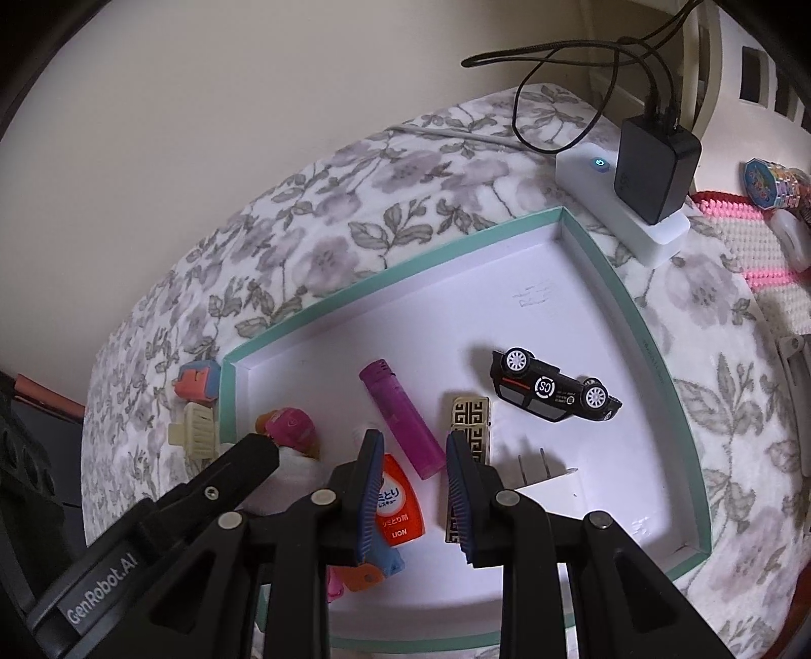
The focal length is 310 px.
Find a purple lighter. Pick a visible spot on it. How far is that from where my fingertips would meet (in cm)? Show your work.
Where the fingertips would meet: at (413, 443), depth ≈ 12.9 cm
Purple lighter: at (424, 451), depth ≈ 16.9 cm
Forward = object depth - fingertip depth = 16.9 - 12.9 = 4.0 cm
Right of the fingertips ≈ 0.6 cm
Down from the fingertips ≈ 1.7 cm
Straight-line distance = sqrt(forward^2 + right^2 + down^2) = sqrt(4.0^2 + 0.6^2 + 1.7^2) = 4.4 cm
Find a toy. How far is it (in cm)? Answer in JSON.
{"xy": [525, 380], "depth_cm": 14.5}
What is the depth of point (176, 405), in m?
0.295
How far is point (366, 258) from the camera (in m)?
0.252
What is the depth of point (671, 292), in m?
0.155
